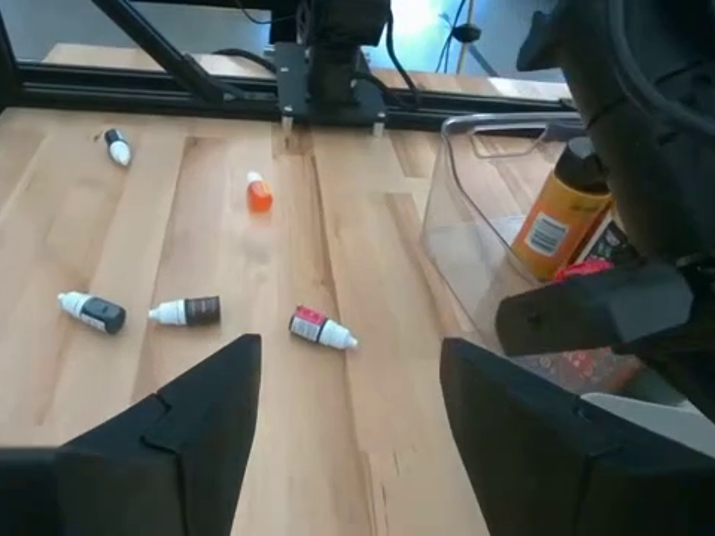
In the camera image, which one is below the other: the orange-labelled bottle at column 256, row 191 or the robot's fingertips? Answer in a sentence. In the camera image, the robot's fingertips are below the orange-labelled bottle at column 256, row 191.
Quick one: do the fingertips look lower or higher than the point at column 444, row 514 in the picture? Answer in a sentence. In the picture, the fingertips appear higher than the point at column 444, row 514.
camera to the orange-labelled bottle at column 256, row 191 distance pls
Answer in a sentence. The estimated depth of the orange-labelled bottle at column 256, row 191 from the camera is 437 mm.
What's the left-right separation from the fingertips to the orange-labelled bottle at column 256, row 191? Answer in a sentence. The lateral move that lines the hand up with the orange-labelled bottle at column 256, row 191 is 64 mm to the left.
